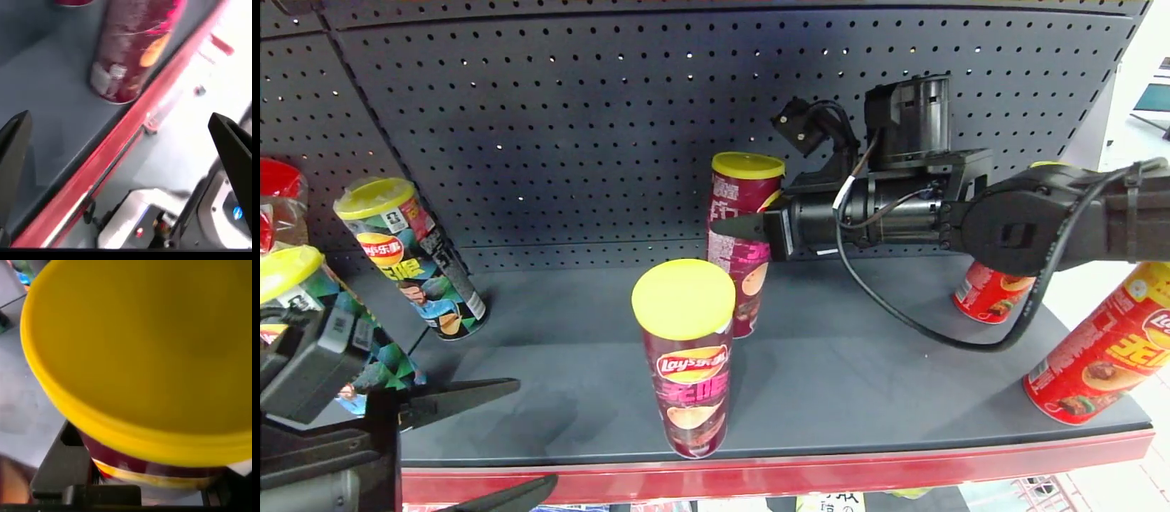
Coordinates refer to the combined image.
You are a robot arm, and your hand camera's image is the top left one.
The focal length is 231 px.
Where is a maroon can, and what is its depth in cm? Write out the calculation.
Position in the image: (129, 49)
Edges: (100, 36), (161, 54)
Size in the image = sqrt((161 - 100)**2 + (54 - 36)**2) = 64 px
Actual size ~ 6.0 cm
Distance from the camera = focal length * actual size / size in the image = 231 * 6.0 / 64 = 21.7 cm
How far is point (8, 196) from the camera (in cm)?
9.4
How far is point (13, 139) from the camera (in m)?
0.101
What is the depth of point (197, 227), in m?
0.376
